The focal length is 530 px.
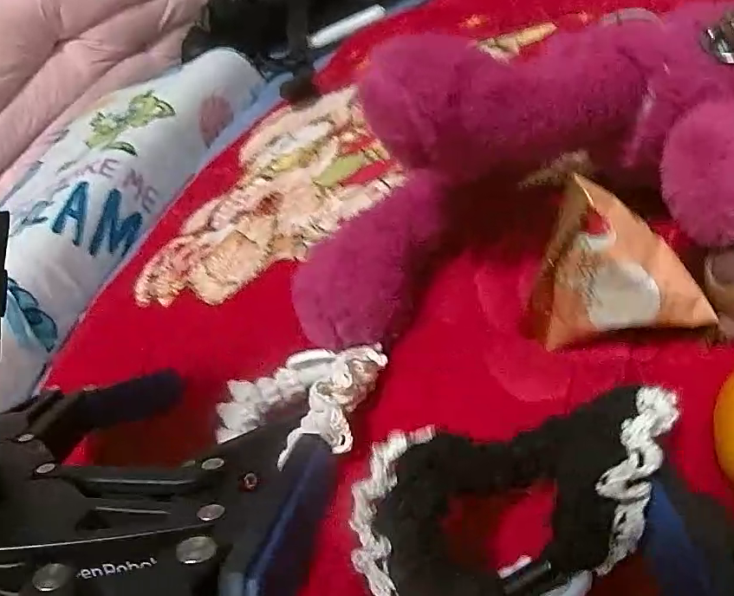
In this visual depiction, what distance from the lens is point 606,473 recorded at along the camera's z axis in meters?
0.093

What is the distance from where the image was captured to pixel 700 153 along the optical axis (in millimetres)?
116

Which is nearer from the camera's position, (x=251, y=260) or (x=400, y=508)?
(x=400, y=508)

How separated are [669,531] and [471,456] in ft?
0.146

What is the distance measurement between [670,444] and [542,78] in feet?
0.347

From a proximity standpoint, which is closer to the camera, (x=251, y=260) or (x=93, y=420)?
(x=93, y=420)

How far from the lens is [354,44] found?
608 mm

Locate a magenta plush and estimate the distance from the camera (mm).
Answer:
(563, 124), 139 mm

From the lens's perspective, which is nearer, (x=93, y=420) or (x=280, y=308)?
(x=93, y=420)

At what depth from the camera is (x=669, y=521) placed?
79 millimetres

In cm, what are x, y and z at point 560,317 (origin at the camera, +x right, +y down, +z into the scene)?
(5.5, 0.6, 14.6)

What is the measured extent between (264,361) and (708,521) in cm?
18.2

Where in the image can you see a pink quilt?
[26, 106]

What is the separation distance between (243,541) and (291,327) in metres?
0.150

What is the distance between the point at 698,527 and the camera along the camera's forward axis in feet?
0.233

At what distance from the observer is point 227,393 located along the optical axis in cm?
22.2

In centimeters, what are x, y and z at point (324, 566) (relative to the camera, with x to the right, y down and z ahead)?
(-1.5, 7.7, 14.1)

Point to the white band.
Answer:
(321, 384)

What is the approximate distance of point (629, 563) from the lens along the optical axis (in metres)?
0.096

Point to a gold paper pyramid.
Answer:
[607, 280]

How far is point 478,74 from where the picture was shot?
136 millimetres
